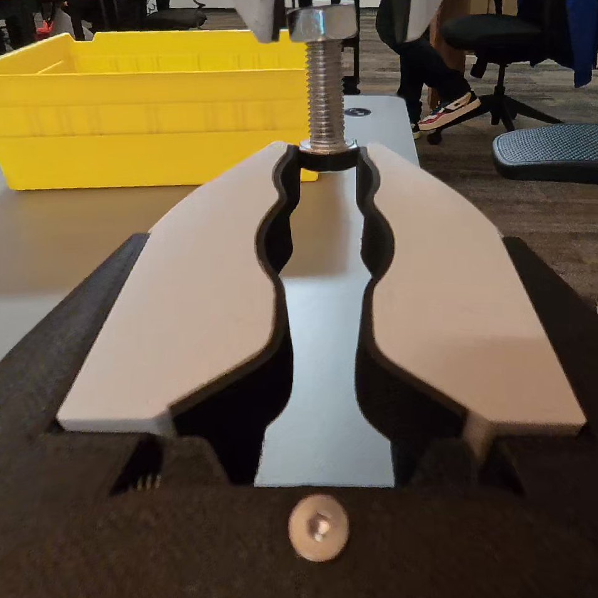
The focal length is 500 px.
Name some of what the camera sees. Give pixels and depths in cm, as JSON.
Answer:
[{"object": "silver screw", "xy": [318, 528], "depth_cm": 6.0}]

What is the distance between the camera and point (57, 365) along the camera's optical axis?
77mm

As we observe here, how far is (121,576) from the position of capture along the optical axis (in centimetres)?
5.5

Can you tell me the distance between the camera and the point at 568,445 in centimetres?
6.5

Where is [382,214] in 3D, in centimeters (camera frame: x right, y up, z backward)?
(1.7, 1.8, -9.7)

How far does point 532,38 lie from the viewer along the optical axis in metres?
1.831

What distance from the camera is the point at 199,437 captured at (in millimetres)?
74

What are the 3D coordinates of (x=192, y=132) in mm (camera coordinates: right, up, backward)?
(-86, 140, -393)

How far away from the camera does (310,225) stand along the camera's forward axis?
14.76 inches

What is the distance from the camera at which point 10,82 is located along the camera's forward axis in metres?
0.363

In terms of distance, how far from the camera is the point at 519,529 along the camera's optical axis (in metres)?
0.055
